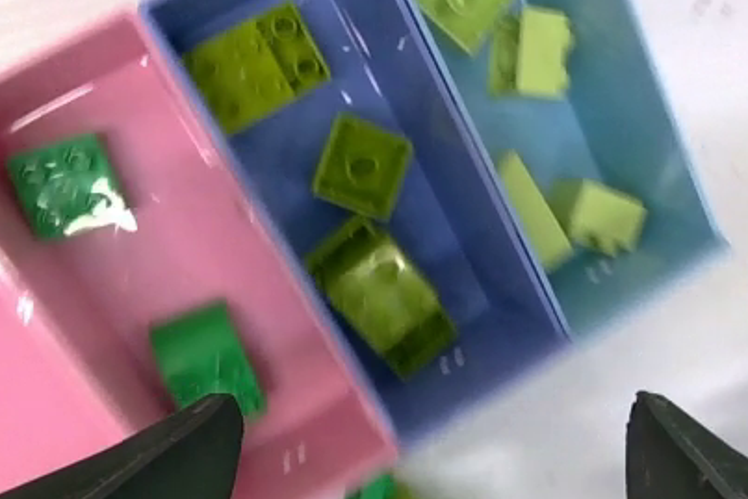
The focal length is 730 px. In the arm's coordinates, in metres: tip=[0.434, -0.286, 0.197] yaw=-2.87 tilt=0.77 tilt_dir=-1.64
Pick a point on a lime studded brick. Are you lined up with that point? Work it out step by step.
Lime studded brick: pixel (357, 266)
Where the gripper would land if lowered straight down: (325, 335)
Gap right in the image ≈ 0.016 m
Gap up in the image ≈ 0.021 m
Image right, in the arm's axes = (cos(yaw), sin(yaw)) = (cos(-2.87), sin(-2.87)) = (-0.963, -0.268)
Image up, in the arm's axes = (-sin(yaw), cos(yaw)) = (0.268, -0.963)
Move = gap right · image right + gap up · image up = 0.016 · (-0.963, -0.268) + 0.021 · (0.268, -0.963) = (-0.010, -0.025) m
New position = tip + move = (0.434, -0.286) + (-0.010, -0.025) = (0.424, -0.311) m
Distance to move = √((-0.010)² + (-0.025)²) = 0.027 m
Lined up (within 0.02 m)? 0.027 ≥ 0.02, so no
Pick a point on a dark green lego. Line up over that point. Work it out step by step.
Dark green lego: pixel (201, 355)
Where the gripper would land if lowered straight down: (325, 335)
Gap right in the image ≈ -0.041 m
Gap up in the image ≈ -0.013 m
Image right, in the arm's axes = (cos(yaw), sin(yaw)) = (cos(-2.87), sin(-2.87)) = (-0.963, -0.268)
Image up, in the arm's axes = (-sin(yaw), cos(yaw)) = (0.268, -0.963)
Move = gap right · image right + gap up · image up = -0.041 · (-0.963, -0.268) + (-0.013) · (0.268, -0.963) = (0.036, 0.024) m
New position = tip + move = (0.434, -0.286) + (0.036, 0.024) = (0.470, -0.262) m
Distance to move = √(0.036² + 0.024²) = 0.043 m
Lined up to begin with (within 0.02 m)? 0.043 ≥ 0.02, so no
